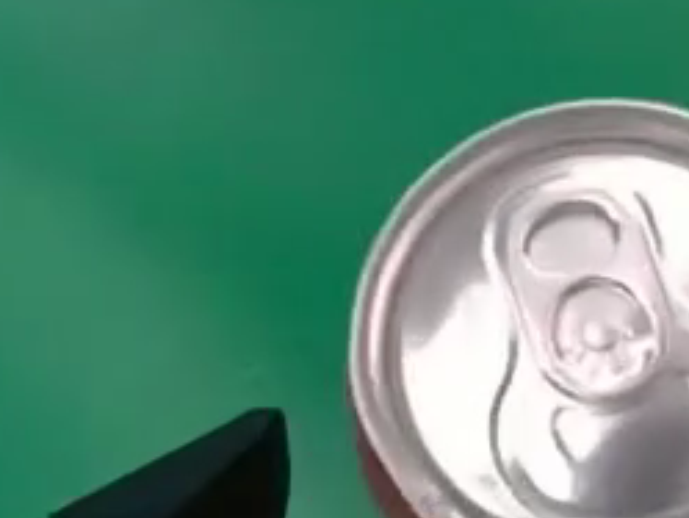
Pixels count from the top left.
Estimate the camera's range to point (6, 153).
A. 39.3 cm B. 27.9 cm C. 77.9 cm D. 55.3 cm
B
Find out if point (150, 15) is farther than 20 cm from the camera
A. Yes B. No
A
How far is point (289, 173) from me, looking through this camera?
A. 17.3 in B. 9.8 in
B
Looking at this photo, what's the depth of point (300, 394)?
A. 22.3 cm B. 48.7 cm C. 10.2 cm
A
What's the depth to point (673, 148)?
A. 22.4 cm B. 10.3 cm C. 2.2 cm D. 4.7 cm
B
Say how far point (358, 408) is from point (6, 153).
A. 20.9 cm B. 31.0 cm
A
